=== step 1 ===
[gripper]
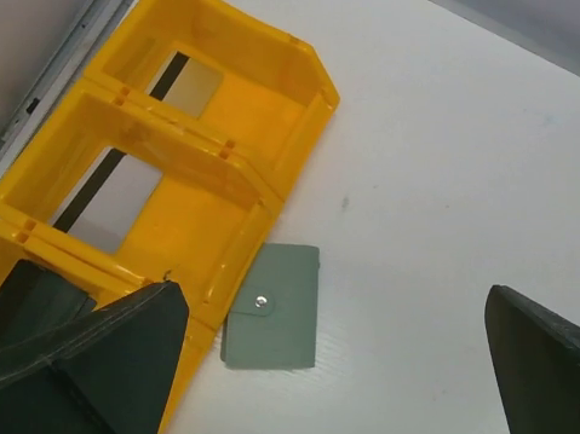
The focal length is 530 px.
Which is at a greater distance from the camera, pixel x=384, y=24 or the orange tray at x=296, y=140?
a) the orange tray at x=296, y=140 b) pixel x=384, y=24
b)
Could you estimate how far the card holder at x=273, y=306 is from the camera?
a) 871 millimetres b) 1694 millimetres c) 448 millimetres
c)
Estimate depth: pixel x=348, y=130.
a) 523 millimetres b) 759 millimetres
a)
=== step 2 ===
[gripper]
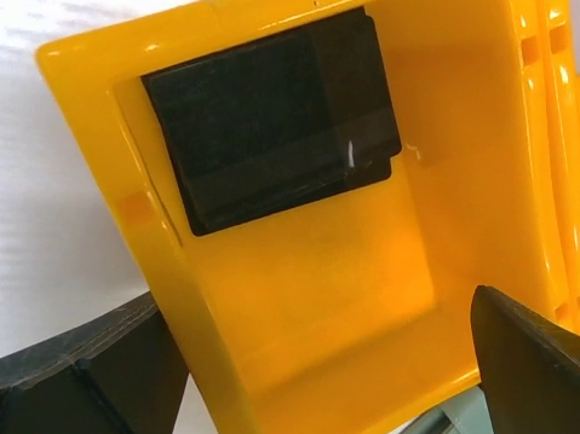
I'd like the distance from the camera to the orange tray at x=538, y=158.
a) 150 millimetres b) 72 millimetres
a)
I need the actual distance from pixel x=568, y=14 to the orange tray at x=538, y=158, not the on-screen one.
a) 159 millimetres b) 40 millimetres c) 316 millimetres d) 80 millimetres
b)
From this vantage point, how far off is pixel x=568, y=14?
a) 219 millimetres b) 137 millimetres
b)
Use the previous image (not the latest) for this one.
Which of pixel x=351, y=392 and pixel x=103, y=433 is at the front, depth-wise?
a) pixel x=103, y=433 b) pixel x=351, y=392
a)
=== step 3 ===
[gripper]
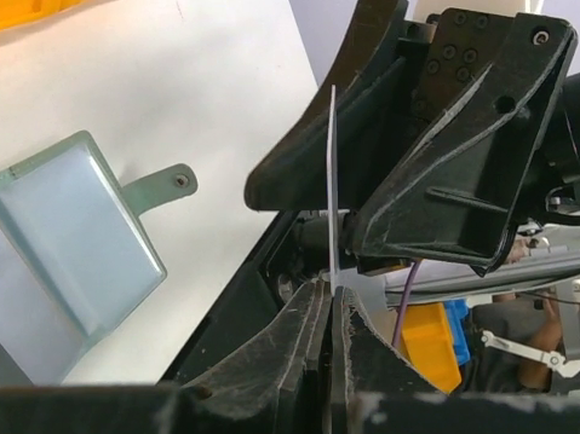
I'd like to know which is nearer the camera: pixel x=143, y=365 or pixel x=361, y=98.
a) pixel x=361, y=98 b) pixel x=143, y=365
a)
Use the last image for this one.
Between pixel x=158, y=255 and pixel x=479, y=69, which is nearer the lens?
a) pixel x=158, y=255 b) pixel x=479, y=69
b)
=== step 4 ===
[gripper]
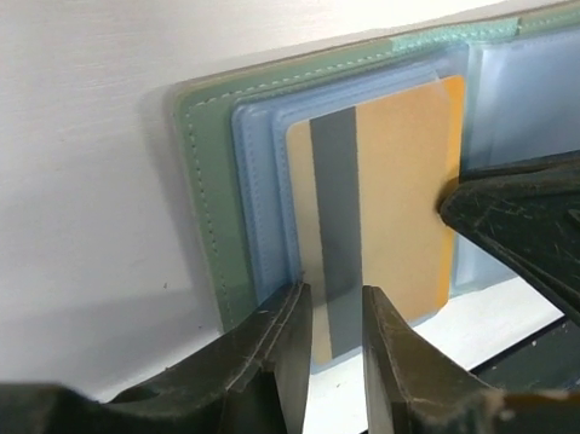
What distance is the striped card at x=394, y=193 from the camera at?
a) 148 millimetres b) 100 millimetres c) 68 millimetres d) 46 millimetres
a)
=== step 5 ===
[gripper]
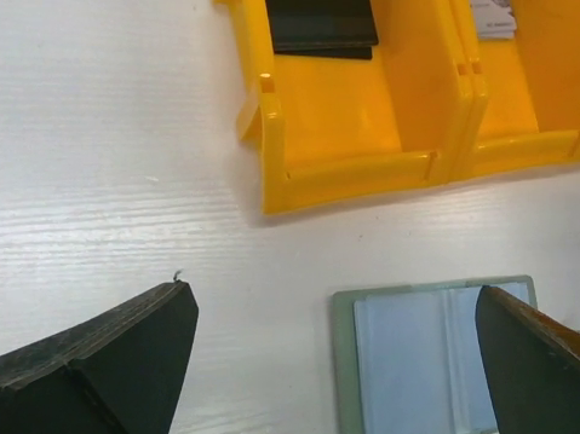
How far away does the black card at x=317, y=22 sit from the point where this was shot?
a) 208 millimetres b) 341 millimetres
b)
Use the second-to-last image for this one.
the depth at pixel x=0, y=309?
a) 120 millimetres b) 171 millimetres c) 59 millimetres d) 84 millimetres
a)
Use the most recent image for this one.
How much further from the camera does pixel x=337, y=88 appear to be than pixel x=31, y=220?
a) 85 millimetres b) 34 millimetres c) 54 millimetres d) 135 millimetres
c)
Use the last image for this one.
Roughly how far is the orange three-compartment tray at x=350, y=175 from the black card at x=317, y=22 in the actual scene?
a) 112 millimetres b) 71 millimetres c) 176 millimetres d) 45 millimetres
a)
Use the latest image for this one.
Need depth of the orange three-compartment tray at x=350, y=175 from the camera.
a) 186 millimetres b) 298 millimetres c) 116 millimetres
b)
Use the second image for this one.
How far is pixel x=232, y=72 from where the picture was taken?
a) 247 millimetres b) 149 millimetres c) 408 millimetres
b)
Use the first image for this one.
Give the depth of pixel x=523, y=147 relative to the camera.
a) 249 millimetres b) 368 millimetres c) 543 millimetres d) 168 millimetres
c)
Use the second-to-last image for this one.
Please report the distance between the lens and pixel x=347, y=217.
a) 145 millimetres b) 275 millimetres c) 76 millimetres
a)
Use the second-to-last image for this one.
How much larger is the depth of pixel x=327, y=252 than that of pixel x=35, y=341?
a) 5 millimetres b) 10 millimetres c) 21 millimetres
c)
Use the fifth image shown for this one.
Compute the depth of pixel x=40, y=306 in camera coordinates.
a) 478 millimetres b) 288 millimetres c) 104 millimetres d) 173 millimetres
b)
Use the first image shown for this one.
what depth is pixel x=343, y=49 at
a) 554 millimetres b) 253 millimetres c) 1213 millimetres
a)
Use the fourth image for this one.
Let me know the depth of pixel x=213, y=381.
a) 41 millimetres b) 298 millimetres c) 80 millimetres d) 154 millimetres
c)
